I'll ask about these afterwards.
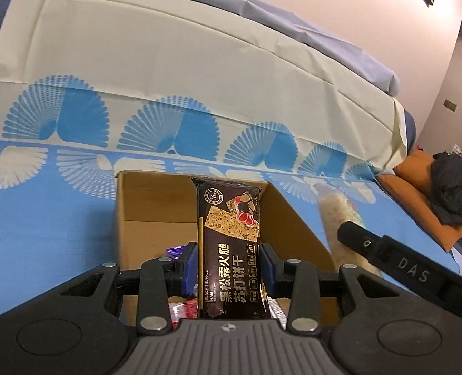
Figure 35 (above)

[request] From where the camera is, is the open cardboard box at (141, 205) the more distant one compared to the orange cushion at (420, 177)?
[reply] No.
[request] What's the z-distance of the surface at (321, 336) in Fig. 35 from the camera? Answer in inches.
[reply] 2.2 inches.
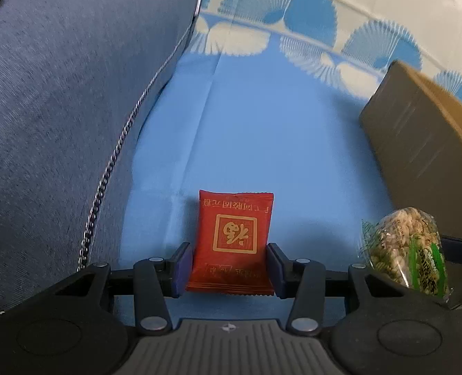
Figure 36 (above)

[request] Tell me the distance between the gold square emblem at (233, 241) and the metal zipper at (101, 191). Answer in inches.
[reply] 3.7 inches.
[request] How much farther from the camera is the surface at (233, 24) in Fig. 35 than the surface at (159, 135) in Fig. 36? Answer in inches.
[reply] 12.2 inches.
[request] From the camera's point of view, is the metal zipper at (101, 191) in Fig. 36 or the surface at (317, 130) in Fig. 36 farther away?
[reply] The surface at (317, 130) in Fig. 36.
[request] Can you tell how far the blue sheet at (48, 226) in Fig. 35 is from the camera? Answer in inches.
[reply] 14.1 inches.
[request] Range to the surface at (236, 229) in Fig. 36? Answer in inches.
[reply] 6.2 inches.
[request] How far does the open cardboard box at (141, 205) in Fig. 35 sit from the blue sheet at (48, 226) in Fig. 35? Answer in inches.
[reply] 7.0 inches.
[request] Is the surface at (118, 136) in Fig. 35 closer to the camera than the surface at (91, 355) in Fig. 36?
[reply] No.
